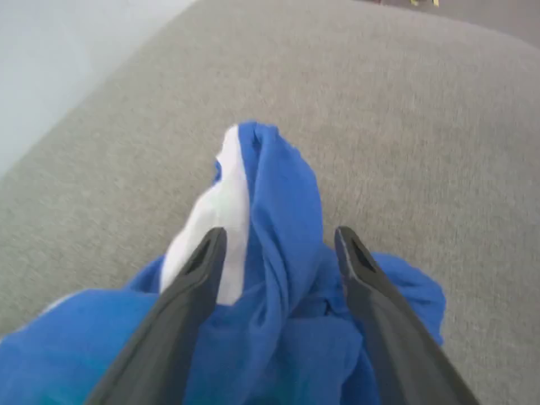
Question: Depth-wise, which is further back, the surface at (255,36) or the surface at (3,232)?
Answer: The surface at (255,36)

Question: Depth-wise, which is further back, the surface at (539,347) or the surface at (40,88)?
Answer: The surface at (40,88)

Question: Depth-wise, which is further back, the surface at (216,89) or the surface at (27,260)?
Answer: The surface at (216,89)

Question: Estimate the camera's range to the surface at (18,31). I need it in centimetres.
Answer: 28.1 cm

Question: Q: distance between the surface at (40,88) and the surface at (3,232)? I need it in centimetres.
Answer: 22.0 cm

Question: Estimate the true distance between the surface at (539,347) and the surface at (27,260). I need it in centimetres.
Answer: 30.6 cm

